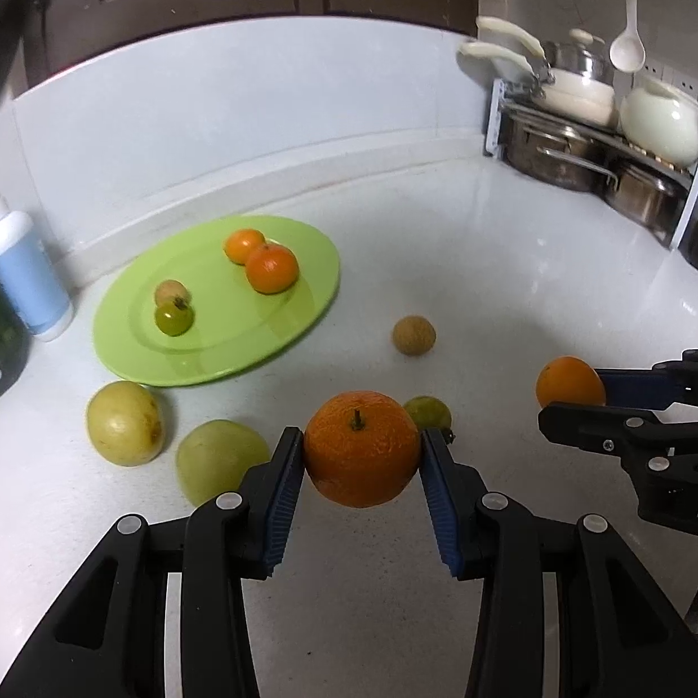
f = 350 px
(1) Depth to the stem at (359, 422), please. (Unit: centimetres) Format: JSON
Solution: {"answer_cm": 10}
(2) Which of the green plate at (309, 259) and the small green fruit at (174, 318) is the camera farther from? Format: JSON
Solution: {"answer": "green plate"}
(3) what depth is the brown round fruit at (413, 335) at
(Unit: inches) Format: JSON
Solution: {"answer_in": 9}
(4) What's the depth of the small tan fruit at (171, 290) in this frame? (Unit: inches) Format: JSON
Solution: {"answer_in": 10}
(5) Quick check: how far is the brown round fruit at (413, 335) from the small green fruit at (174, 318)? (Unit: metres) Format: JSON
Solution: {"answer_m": 0.17}
